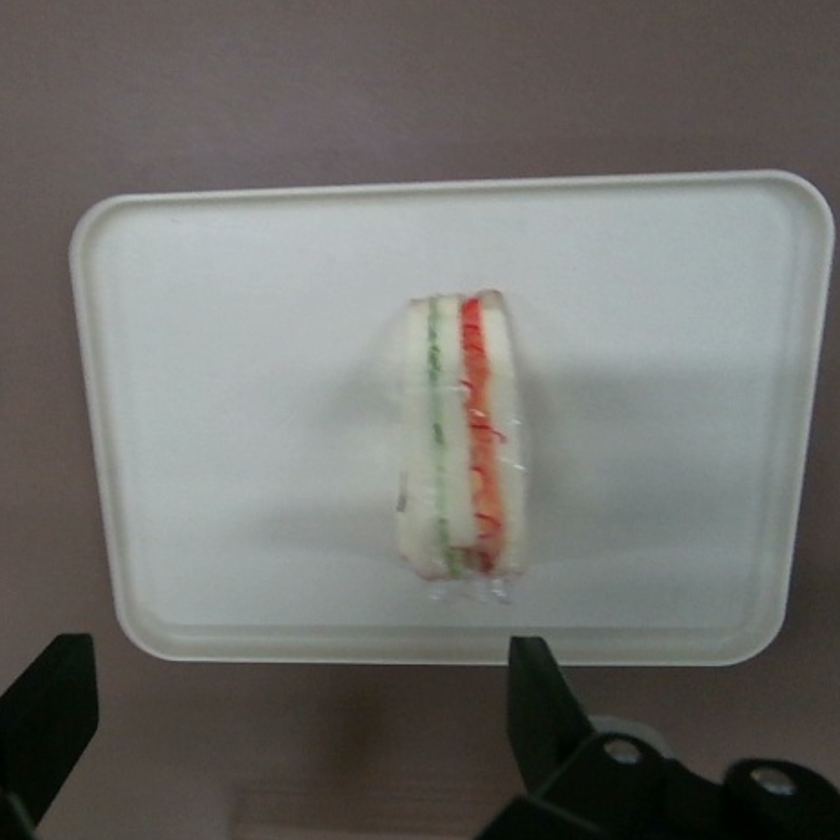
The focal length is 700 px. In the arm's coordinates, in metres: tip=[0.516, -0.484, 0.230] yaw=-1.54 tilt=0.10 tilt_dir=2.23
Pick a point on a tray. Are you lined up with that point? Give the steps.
Tray: pixel (239, 312)
Spot straight below the gripper: (367, 424)
Offset right in the image: about -0.068 m
Offset up in the image: about 0.061 m
Image right, in the arm's axes = (cos(yaw), sin(yaw)) = (cos(-1.54), sin(-1.54)) = (0.031, -1.000)
Image up, in the arm's axes = (-sin(yaw), cos(yaw)) = (1.000, 0.031)
Move = offset right * image right + offset up * image up = -0.068 * (0.031, -1.000) + 0.061 * (1.000, 0.031) = (0.059, 0.070) m
New position = tip + move = (0.516, -0.484) + (0.059, 0.070) = (0.575, -0.414) m
Length of the move = sqrt(0.059^2 + 0.070^2) = 0.092 m
Lined up (within 0.02 m)? 0.092 >= 0.02, so no
